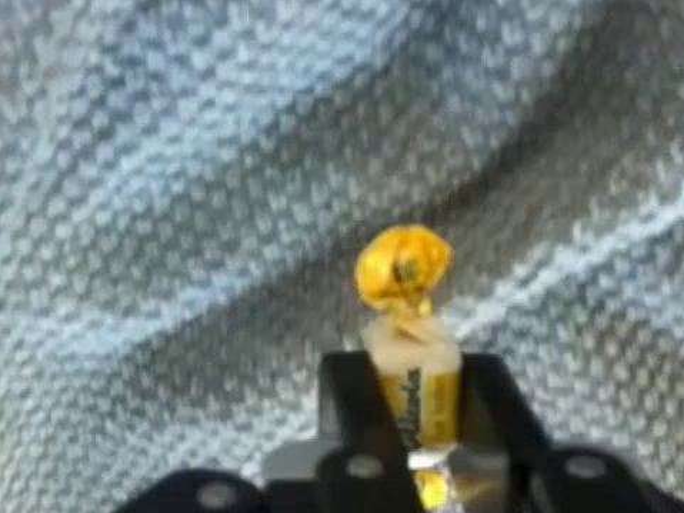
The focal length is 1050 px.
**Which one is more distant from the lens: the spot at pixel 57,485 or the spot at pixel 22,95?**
spot at pixel 57,485

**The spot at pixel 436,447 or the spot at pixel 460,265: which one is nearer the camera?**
spot at pixel 436,447

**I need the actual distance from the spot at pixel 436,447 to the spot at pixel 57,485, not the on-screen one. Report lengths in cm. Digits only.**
9.4

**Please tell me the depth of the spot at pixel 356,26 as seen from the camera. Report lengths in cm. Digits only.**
18.2

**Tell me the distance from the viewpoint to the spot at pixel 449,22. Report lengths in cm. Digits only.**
18.9

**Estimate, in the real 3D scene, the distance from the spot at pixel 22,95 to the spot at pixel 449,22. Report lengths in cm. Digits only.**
7.6

